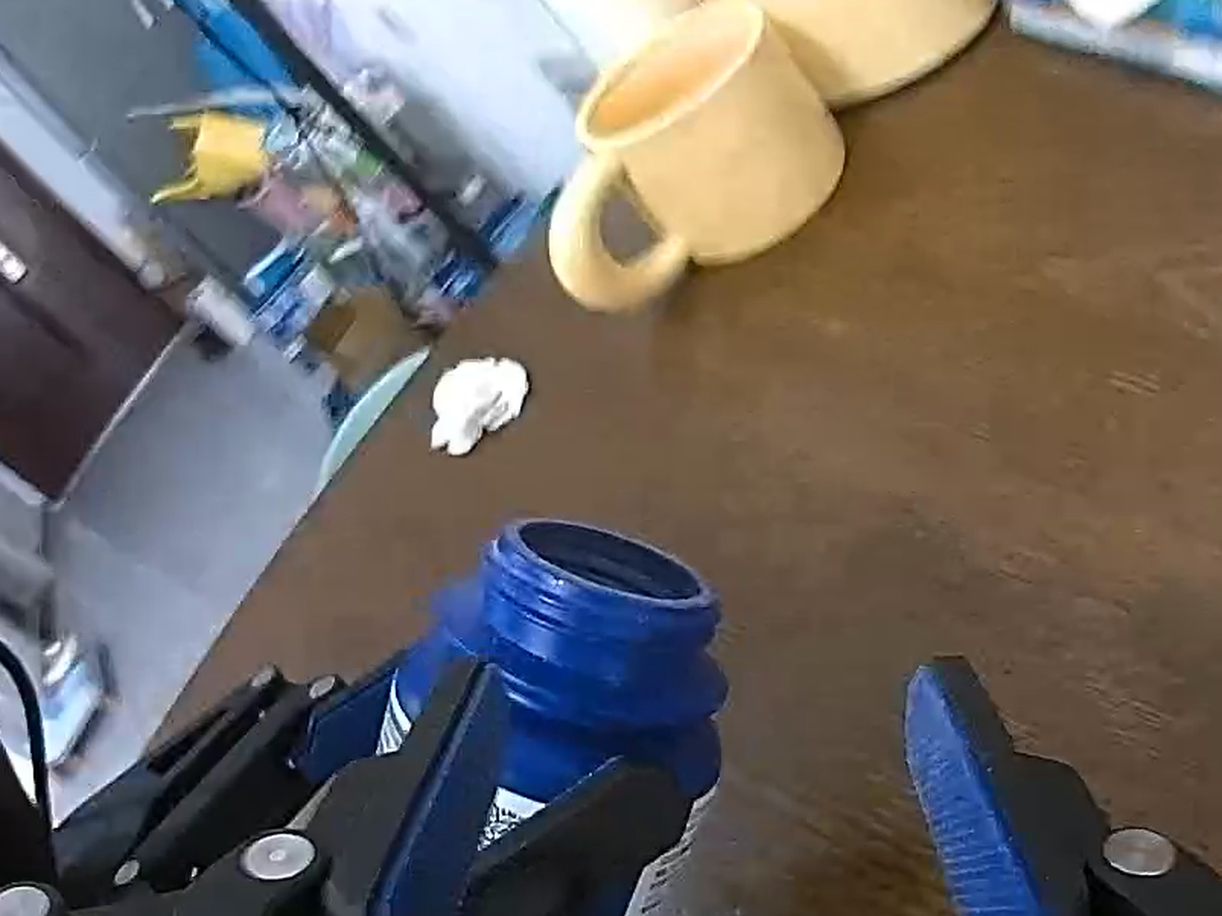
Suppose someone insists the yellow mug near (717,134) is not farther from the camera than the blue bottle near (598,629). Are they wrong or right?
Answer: wrong
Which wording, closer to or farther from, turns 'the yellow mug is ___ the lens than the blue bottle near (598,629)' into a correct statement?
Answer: farther from
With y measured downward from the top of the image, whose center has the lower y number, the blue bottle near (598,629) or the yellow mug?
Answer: the yellow mug
